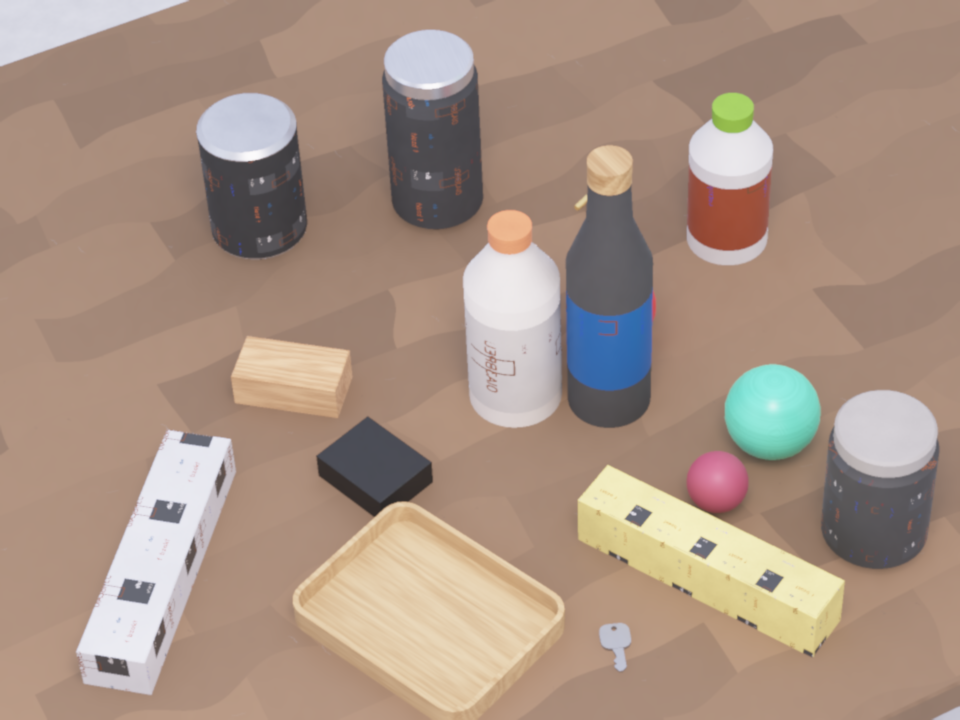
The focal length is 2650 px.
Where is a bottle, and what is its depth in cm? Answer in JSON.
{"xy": [609, 300], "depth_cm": 179.9}
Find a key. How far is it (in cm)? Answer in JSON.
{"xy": [616, 642], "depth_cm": 176.0}
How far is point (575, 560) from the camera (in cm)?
181.3
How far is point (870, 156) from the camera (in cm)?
207.9
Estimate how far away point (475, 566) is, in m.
1.808
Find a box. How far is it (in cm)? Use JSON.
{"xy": [157, 563], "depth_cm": 177.7}
